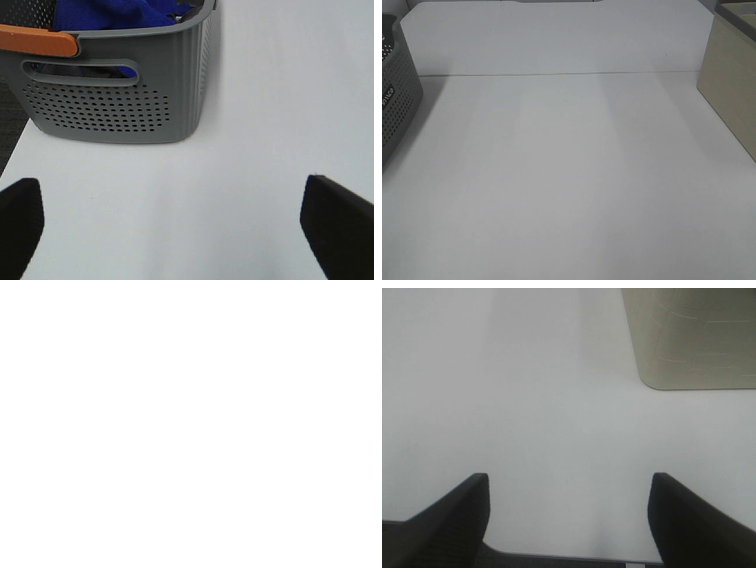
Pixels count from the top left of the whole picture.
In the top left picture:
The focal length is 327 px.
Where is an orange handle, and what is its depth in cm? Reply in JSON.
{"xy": [16, 35], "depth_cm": 29.7}
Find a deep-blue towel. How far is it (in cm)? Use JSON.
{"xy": [104, 3], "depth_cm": 45.9}
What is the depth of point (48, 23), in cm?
51.9
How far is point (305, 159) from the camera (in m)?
0.418
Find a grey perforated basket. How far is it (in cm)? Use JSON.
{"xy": [113, 106], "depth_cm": 37.5}
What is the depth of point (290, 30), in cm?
58.9
